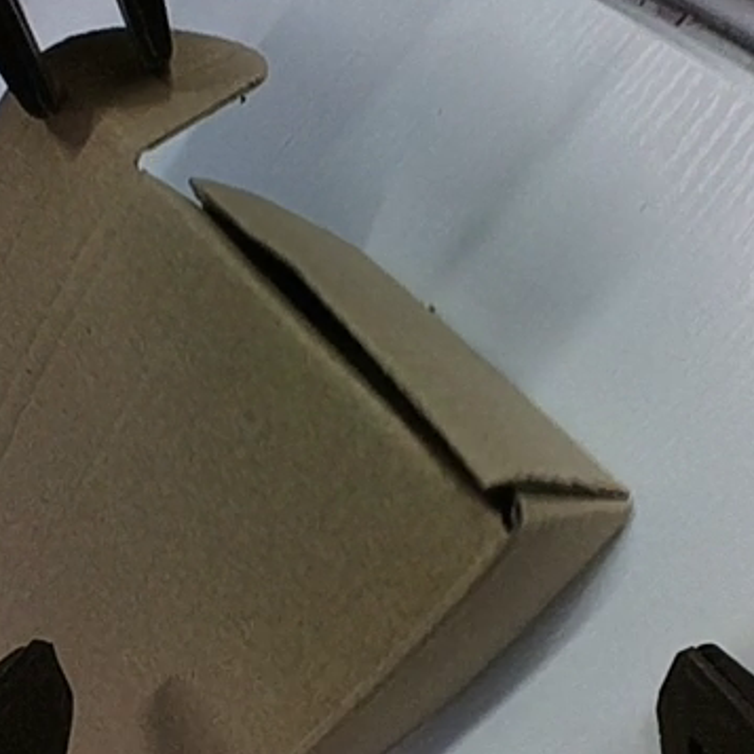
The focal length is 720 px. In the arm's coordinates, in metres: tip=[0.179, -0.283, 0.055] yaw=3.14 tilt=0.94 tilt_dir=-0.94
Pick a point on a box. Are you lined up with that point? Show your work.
Box: at (178, 444)
Spot straight below the gripper: (397, 693)
Offset right in the image ≈ -0.033 m
Offset up in the image ≈ 0.039 m
Image right, in the arm's axes = (cos(yaw), sin(yaw)) = (cos(3.14), sin(3.14)) = (-1.000, 0.002)
Image up, in the arm's axes = (-sin(yaw), cos(yaw)) = (-0.002, -1.000)
Move = offset right × image right + offset up × image up = -0.033 × (-1.000, 0.002) + 0.039 × (-0.002, -1.000) = (0.033, -0.039) m
Goal = tip + move = (0.179, -0.283) + (0.033, -0.039) = (0.212, -0.322) m
Length of the move = √(0.033² + (-0.039)²) = 0.051 m
Lined up (within 0.02 m)? 0.051 ≥ 0.02, so no
